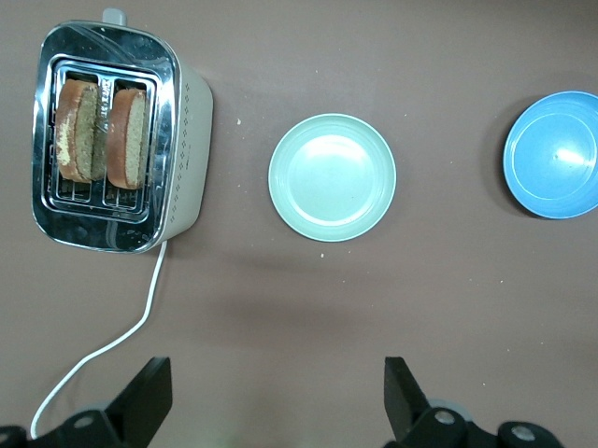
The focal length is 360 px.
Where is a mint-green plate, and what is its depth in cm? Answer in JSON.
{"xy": [331, 177], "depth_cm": 58.2}
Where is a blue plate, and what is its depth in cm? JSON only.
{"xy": [552, 155], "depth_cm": 57.9}
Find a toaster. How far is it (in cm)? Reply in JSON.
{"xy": [188, 140], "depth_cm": 45.0}
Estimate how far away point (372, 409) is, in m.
0.65
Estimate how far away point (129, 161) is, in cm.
37.5
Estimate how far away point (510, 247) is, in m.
0.61
